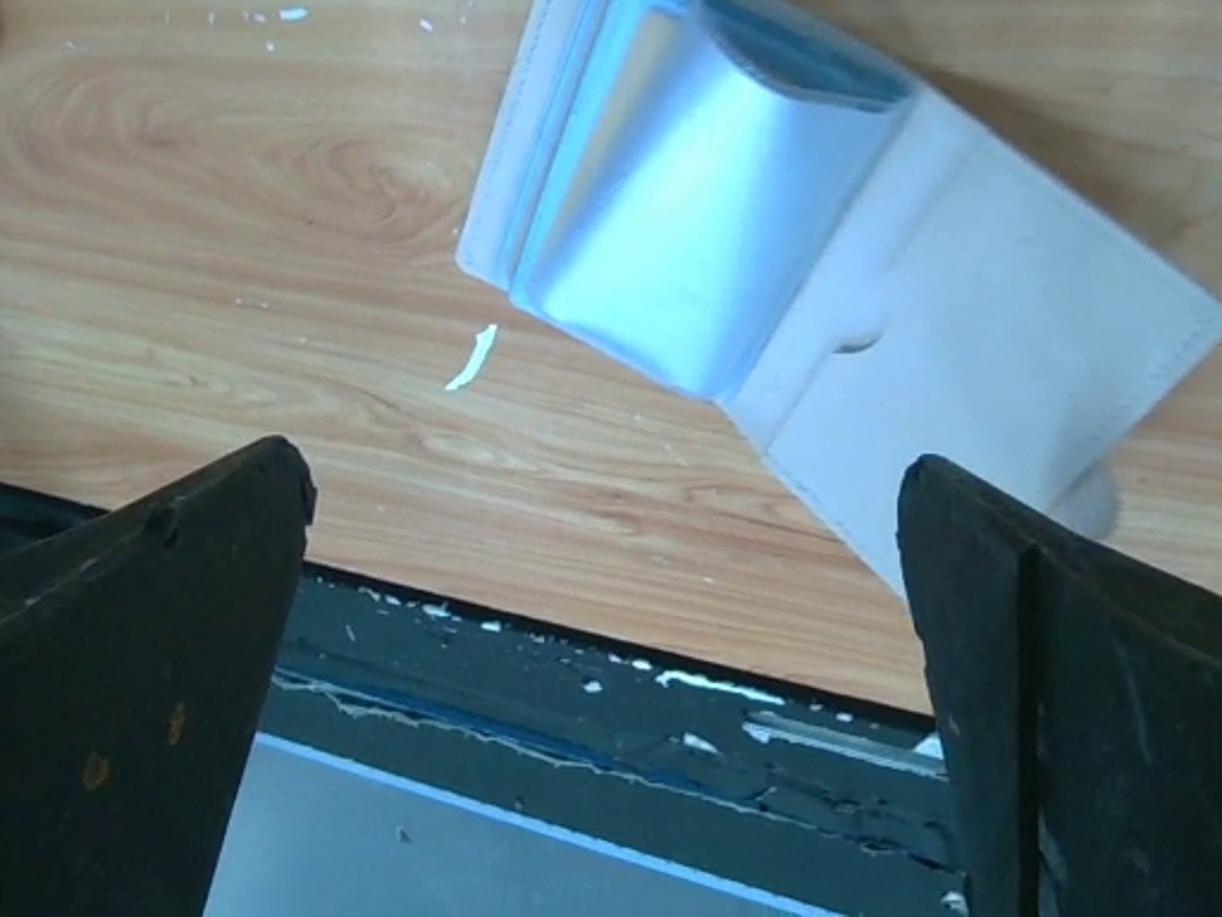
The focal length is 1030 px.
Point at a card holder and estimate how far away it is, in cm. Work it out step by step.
Pixel: (750, 211)
Edge pixels: (520, 45), (1109, 483)
Size in pixels = √((1109 - 520)² + (483 - 45)²) = 734 px
Physical size ≈ 15.8 cm
Depth = focal length × physical size / size in pixels = 1030 × 15.8 / 734 = 22.2 cm
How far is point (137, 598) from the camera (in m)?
0.099
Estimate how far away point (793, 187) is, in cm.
21.5
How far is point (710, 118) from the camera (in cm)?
20.5
